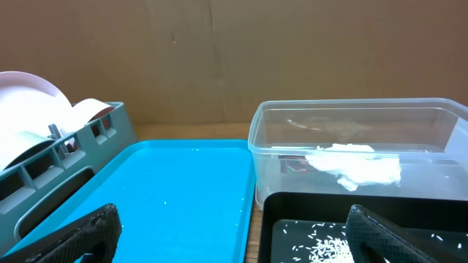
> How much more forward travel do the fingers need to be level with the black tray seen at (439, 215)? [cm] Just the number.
14.0
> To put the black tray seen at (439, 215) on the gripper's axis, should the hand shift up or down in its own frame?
down
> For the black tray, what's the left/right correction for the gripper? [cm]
right 24.4
